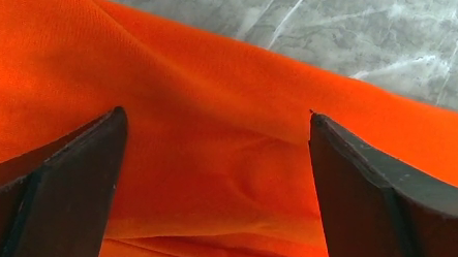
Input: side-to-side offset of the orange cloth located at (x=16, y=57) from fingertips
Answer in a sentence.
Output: Seen from the wrist camera, the orange cloth located at (x=16, y=57) is offset from the fingertips by 6.5 cm to the left.
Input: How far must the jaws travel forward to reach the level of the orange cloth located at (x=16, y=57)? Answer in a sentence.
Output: Along the gripper's pointing direction, the orange cloth located at (x=16, y=57) lies ahead of the fingertips by 0.6 cm.
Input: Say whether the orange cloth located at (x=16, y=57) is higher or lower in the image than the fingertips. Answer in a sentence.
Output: In the image, the orange cloth located at (x=16, y=57) appears higher than the fingertips.
